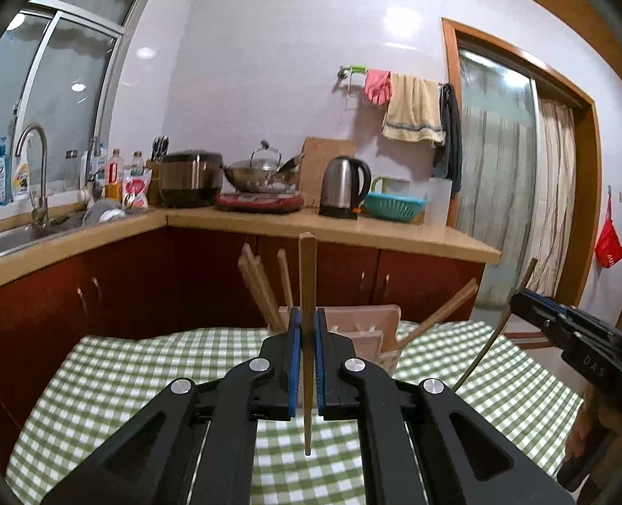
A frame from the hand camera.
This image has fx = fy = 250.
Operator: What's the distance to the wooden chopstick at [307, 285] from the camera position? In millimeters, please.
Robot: 93 millimetres
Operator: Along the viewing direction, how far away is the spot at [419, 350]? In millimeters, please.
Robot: 471 millimetres
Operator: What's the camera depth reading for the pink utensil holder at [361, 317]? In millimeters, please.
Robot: 347 millimetres
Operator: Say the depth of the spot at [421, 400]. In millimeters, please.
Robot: 60 millimetres
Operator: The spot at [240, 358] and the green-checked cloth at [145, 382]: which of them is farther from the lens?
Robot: The spot at [240, 358]
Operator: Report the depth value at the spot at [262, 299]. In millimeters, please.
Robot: 250 millimetres
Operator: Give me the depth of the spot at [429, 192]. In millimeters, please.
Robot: 993 millimetres
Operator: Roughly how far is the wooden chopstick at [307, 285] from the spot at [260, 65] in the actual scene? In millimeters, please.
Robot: 1491 millimetres
